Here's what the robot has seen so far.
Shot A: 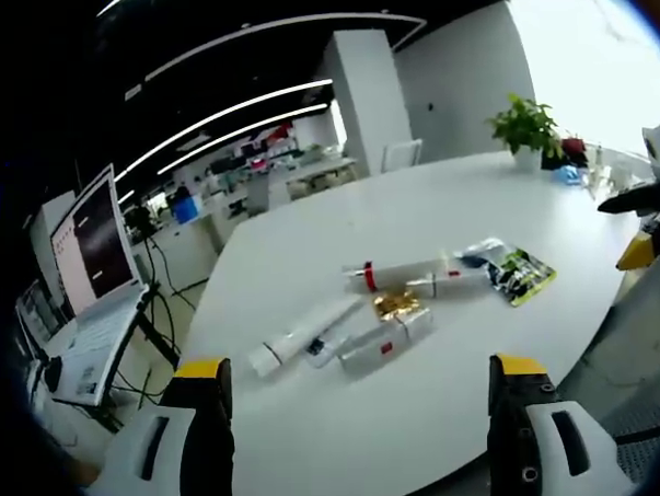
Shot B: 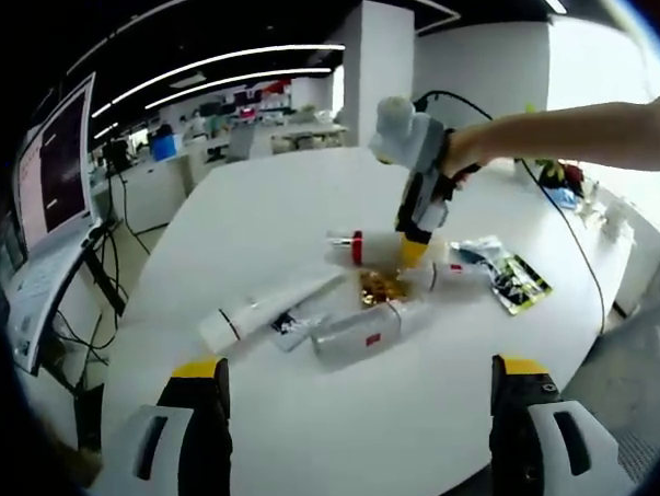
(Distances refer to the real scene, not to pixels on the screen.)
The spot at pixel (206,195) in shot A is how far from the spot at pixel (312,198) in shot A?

about 5.01 meters

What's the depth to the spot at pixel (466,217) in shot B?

about 0.42 meters

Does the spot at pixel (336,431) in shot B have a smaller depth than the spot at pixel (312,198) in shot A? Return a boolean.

true

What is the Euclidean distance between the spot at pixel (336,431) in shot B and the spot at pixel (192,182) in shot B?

about 3.00 meters

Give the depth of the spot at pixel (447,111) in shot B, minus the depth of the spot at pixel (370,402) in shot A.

2.10 meters

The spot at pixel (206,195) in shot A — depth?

about 4.98 meters

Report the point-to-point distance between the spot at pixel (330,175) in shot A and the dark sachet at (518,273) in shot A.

about 4.06 meters

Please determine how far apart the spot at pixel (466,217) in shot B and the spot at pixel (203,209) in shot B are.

about 0.62 meters

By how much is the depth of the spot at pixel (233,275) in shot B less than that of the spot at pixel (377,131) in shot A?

2.19 meters

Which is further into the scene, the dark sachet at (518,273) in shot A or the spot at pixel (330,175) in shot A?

the spot at pixel (330,175) in shot A

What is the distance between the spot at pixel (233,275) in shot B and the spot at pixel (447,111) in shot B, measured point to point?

about 3.11 meters

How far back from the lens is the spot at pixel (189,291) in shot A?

about 2.40 meters

